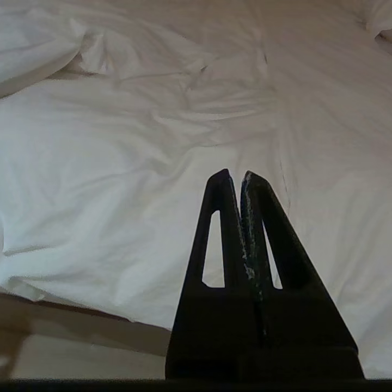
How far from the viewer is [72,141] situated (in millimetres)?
472

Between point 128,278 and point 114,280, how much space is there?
0.017 metres

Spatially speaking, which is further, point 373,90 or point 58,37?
point 373,90

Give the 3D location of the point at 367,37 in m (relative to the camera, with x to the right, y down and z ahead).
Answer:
(0.524, -0.486, 1.037)

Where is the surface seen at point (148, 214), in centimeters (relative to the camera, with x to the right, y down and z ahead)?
(-6.1, 2.4, 45.4)

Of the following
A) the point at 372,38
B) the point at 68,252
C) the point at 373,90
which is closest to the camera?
the point at 68,252

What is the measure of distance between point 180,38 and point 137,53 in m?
0.211

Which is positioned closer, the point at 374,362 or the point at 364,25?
the point at 374,362

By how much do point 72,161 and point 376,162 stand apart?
42.5cm

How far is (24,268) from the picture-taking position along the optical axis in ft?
1.443

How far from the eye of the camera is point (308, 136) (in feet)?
1.812

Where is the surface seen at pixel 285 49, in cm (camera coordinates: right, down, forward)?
(23.0, -37.5, 88.3)

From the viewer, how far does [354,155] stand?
51.3 cm

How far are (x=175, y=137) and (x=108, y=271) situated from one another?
0.212 meters

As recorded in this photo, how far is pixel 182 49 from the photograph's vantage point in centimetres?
80.3

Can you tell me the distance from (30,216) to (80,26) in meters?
0.313

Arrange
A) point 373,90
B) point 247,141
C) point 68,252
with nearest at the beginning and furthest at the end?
1. point 68,252
2. point 247,141
3. point 373,90

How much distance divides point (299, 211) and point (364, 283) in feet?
0.395

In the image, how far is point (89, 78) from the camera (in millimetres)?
587

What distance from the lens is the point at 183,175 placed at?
1.565ft

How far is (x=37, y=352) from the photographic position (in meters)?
0.802

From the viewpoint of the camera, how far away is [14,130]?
1.526 feet

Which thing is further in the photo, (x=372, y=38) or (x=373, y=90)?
(x=372, y=38)
